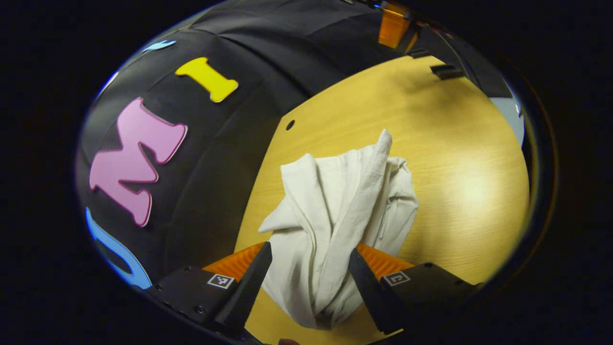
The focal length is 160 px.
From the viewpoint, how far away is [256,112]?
0.528 m

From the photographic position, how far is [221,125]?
0.413 metres

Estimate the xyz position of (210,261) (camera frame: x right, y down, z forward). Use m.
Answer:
(-0.322, 0.331, 0.361)

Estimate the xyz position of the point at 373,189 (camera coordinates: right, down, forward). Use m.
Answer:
(0.064, 0.016, 0.134)

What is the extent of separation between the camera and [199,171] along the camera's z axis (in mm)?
373

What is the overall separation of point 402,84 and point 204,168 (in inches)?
23.58

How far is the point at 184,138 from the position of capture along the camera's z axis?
324 mm

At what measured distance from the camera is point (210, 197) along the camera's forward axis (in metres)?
0.396

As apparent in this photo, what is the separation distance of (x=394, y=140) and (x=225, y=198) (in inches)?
19.19

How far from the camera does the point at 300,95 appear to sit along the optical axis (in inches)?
26.38

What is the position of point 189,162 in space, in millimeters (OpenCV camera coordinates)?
(-332, -42, 347)

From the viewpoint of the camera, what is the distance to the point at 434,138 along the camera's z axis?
167mm

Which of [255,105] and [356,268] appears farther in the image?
[255,105]

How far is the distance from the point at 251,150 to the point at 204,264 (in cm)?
49.5

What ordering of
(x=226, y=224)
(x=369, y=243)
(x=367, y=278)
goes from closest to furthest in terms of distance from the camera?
(x=367, y=278) < (x=369, y=243) < (x=226, y=224)

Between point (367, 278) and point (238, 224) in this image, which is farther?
point (238, 224)

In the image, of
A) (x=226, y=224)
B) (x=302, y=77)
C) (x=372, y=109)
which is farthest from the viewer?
(x=302, y=77)

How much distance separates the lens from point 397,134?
0.731 feet

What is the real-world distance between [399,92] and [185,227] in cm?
68.7

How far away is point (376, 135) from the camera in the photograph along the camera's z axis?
0.259m

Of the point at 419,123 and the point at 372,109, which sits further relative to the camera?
the point at 372,109

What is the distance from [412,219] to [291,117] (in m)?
0.562

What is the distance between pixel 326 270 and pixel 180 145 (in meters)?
0.466
